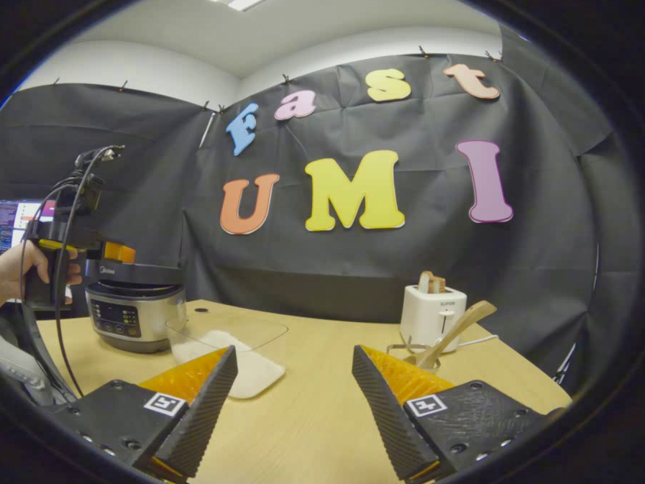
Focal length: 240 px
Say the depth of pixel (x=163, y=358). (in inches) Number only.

13.7

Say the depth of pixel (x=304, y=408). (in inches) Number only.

10.3

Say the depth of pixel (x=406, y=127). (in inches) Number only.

30.4

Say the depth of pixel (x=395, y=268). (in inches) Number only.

28.6

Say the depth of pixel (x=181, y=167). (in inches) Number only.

43.7

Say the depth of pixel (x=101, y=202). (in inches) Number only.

35.1

